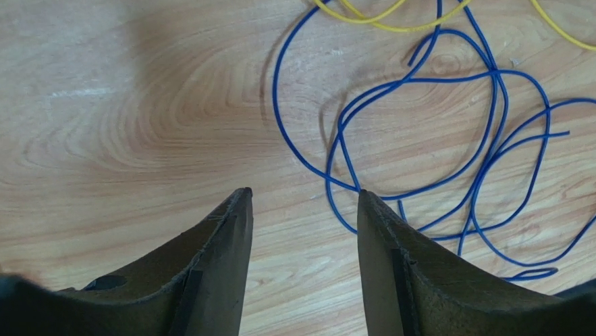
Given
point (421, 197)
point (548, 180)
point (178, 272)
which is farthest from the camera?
point (548, 180)

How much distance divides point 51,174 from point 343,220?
12.3cm

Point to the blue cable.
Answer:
[275, 88]

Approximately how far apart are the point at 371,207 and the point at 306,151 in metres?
0.073

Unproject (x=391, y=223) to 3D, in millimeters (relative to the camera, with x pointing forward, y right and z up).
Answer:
(111, 24, -14)

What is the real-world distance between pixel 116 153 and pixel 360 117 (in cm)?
10.2

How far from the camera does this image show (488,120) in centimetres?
21.0

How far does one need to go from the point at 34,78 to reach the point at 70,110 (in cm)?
1.5

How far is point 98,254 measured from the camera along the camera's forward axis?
18.3 centimetres

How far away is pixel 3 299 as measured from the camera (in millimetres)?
33

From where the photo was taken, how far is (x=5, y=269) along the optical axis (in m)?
0.175

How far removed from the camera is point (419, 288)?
0.235 ft

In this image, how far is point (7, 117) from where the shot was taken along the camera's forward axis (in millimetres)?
154

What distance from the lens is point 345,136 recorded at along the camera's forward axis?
0.641ft

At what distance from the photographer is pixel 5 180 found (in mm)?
162

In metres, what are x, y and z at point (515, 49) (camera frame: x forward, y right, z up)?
(0.203, 0.103, 0.057)

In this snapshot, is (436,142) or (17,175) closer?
(17,175)

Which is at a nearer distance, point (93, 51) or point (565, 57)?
point (93, 51)
